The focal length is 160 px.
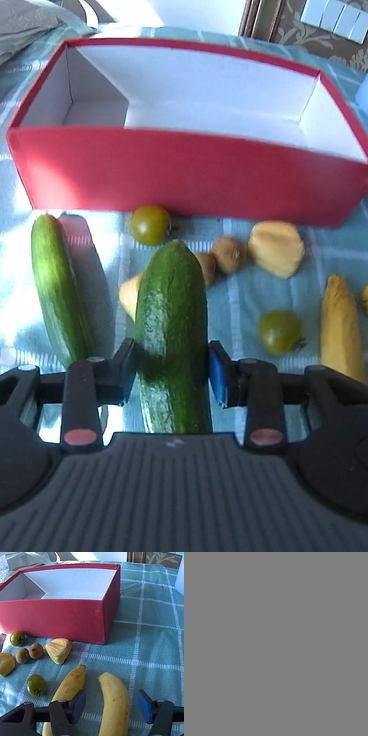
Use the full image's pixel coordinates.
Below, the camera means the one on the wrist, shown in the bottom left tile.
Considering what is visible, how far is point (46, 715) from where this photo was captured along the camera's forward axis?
3.40 inches

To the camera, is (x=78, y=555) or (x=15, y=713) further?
(x=78, y=555)

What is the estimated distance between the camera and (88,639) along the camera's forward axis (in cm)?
29.3

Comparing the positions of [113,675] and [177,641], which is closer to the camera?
[113,675]

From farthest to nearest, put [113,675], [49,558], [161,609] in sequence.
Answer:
[49,558], [161,609], [113,675]

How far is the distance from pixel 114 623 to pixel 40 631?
0.515 ft

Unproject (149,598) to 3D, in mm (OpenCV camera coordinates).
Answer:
(151, -126, 389)

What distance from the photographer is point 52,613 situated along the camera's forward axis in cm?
26.6

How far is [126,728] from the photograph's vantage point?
170mm

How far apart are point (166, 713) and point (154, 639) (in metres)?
0.241

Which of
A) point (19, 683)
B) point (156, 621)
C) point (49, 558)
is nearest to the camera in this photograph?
point (19, 683)

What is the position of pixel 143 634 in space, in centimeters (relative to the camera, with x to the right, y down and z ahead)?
(10.3, -2.0, 30.2)

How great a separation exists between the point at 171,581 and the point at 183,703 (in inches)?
16.74

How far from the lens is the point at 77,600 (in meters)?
0.233

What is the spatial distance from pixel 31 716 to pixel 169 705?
0.081 meters

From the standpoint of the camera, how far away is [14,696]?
9.49 inches

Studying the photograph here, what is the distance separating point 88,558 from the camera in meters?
0.782

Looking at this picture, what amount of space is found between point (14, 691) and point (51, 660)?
9.4 centimetres

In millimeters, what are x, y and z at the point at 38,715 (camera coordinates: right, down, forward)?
(-34, 43, 85)

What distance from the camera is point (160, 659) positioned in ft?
0.851

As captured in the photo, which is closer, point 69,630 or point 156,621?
point 69,630

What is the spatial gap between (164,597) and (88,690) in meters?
0.331

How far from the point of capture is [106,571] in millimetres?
357
